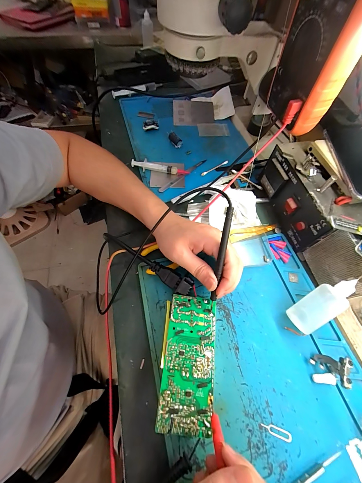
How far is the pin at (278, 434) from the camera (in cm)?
21.1
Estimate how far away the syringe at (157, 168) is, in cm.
38.5
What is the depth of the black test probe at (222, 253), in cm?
22.0
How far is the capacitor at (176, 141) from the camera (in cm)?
43.0
